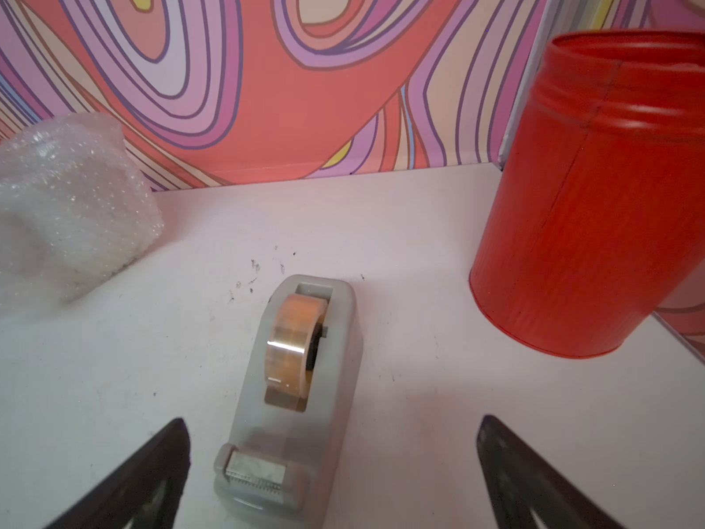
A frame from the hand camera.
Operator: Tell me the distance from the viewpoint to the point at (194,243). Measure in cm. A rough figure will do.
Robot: 30 cm
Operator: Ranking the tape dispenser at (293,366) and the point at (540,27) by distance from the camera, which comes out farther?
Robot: the point at (540,27)
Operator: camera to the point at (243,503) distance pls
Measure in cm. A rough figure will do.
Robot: 13 cm
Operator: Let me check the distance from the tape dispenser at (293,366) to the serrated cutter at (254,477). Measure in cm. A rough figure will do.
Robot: 4 cm
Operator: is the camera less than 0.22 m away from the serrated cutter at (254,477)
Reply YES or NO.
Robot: YES
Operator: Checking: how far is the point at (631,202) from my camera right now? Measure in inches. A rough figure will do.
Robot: 6 in
